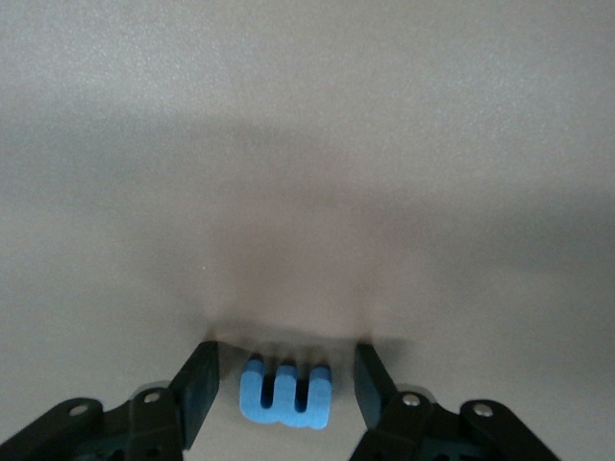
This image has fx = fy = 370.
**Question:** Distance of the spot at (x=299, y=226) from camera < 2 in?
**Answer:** No.

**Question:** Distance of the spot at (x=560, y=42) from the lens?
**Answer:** Depth: 4.7 in.

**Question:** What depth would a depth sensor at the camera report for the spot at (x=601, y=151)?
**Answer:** Somewhere near 4.9 in.

